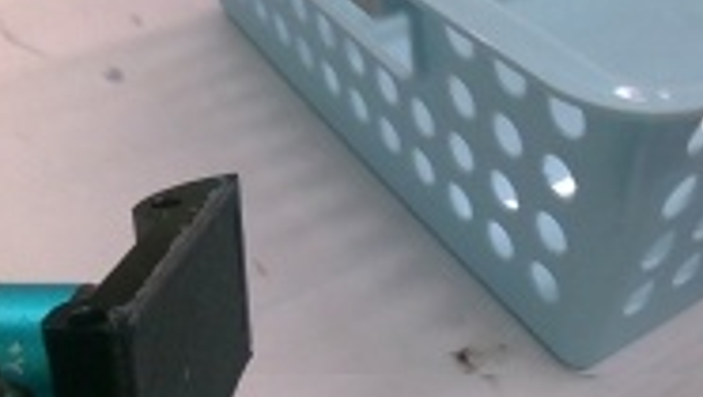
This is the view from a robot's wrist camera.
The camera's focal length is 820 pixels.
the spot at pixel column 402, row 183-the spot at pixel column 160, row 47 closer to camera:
the spot at pixel column 402, row 183
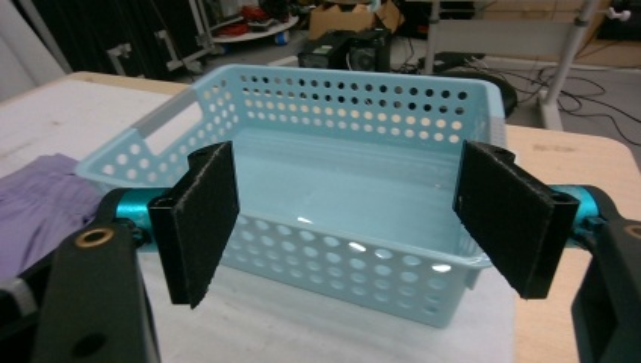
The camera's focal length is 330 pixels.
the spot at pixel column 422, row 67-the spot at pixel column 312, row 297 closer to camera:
the spot at pixel column 312, row 297
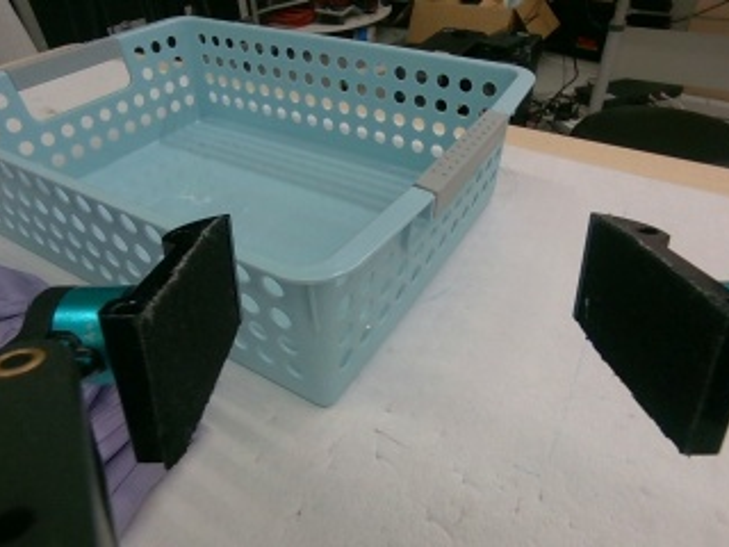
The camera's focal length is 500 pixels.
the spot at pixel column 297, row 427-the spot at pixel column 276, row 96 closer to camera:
the spot at pixel column 297, row 427
